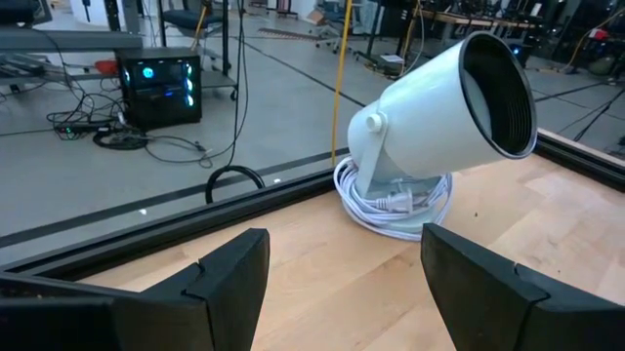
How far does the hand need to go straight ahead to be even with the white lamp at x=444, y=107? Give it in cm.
14.7

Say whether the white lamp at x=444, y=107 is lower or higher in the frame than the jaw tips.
higher

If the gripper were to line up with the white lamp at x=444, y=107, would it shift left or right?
right

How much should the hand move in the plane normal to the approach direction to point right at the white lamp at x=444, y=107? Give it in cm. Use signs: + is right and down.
[8.8, -2.4]

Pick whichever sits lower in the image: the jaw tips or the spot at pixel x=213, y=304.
the spot at pixel x=213, y=304

